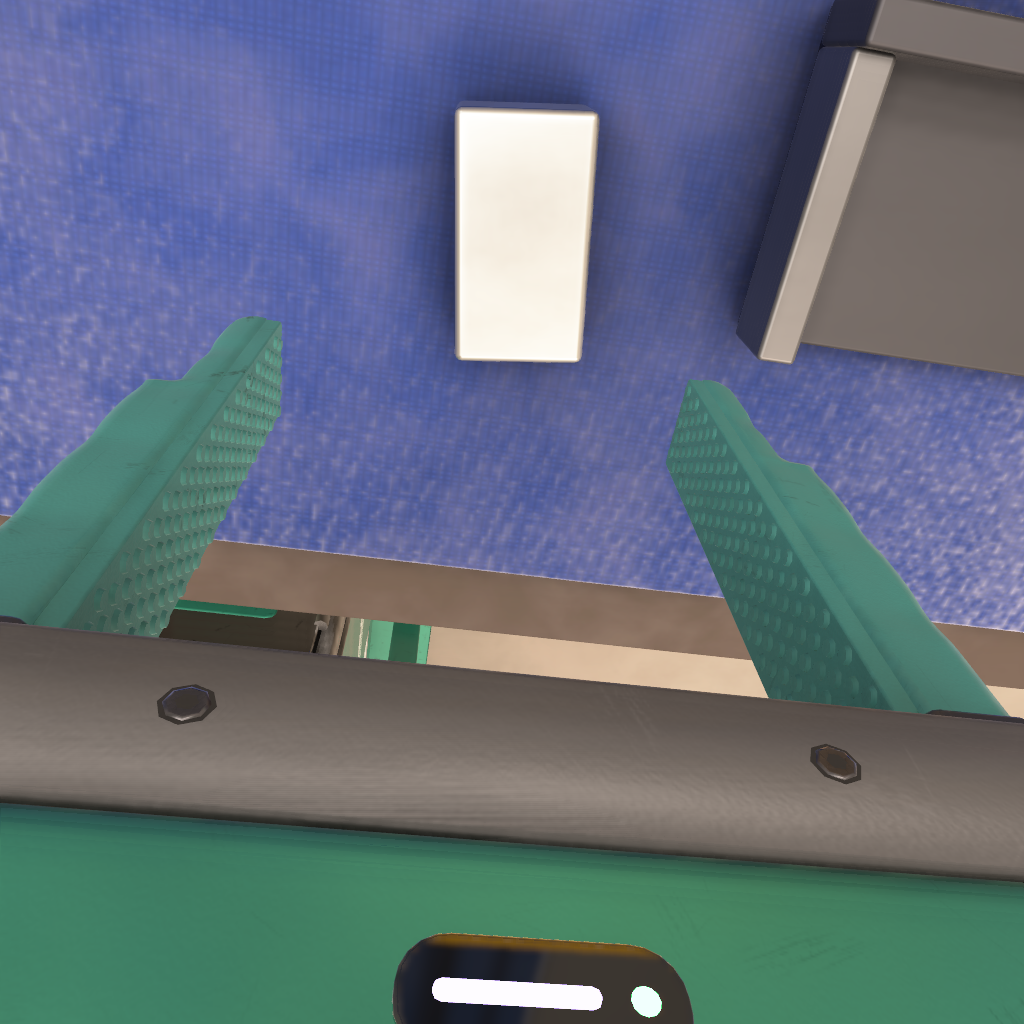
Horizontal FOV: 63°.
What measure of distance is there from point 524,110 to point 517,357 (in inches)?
3.41

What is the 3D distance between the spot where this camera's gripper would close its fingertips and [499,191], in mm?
120

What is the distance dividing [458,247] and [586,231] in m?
0.047

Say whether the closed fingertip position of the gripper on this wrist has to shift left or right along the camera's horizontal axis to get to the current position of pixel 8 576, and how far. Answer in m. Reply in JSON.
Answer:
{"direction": "left", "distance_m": 0.052}

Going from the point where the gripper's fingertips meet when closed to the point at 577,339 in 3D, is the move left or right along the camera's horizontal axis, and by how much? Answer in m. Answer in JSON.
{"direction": "right", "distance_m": 0.032}

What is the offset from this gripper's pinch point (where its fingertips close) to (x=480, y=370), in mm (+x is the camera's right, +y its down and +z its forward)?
(-7, -33, 155)

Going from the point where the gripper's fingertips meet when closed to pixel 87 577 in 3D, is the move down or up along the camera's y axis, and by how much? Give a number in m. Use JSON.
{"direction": "down", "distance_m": 0.037}

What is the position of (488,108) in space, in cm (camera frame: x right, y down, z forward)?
(-0.8, -13.7, 28.0)

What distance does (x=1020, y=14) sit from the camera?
30.1 centimetres

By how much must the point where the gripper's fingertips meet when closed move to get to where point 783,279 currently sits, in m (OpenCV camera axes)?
(0.105, -0.055, 0.092)

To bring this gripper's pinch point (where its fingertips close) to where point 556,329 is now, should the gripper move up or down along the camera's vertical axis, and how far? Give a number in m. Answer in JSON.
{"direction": "up", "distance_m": 0.041}

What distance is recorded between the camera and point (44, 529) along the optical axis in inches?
4.23

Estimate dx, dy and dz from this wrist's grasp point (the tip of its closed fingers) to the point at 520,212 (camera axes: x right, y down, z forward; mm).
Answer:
(10, -78, 89)

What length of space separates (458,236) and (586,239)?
0.047m

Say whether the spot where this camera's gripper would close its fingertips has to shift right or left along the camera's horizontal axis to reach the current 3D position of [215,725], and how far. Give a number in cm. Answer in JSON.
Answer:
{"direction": "left", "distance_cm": 1.8}

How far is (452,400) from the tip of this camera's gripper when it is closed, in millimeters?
163

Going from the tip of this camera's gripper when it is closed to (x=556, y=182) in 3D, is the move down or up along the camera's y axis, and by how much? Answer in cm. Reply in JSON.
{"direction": "up", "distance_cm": 8.7}

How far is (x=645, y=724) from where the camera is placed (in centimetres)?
7.7

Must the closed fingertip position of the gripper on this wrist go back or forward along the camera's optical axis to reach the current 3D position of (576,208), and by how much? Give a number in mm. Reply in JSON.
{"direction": "forward", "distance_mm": 89}

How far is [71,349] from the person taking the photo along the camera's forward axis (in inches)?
13.79
